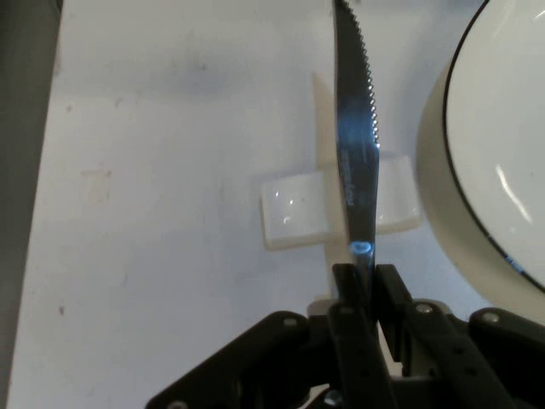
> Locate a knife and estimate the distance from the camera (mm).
(357, 152), 176 mm
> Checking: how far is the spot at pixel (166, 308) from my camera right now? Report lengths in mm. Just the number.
267
